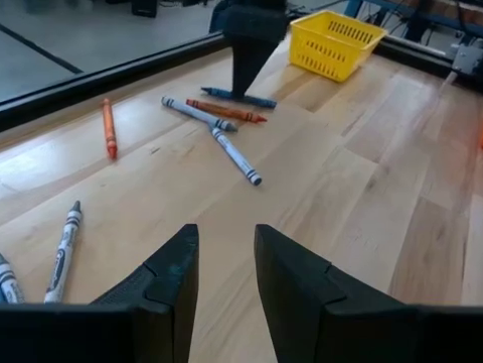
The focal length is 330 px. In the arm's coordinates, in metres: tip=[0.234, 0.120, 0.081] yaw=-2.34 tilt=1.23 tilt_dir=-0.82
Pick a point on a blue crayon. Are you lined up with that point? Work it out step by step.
Blue crayon: at (240, 98)
Where the gripper would land if it went straight down: (195, 360)
Error right in the picture ≈ 0.047 m
Error up in the picture ≈ 0.291 m
Picture right, in the arm's axes = (cos(yaw), sin(yaw)) = (cos(-2.34), sin(-2.34)) = (-0.696, -0.718)
Picture up, in the arm's axes = (-sin(yaw), cos(yaw)) = (0.718, -0.696)
Move = error right × picture right + error up × picture up = 0.047 × (-0.696, -0.718) + 0.291 × (0.718, -0.696) = (0.176, -0.236) m
Goal = tip + move = (0.234, 0.120) + (0.176, -0.236) = (0.410, -0.116) m
Distance to move = √(0.176² + (-0.236)²) = 0.294 m
Lined up (within 0.02 m)? 0.294 ≥ 0.02, so no
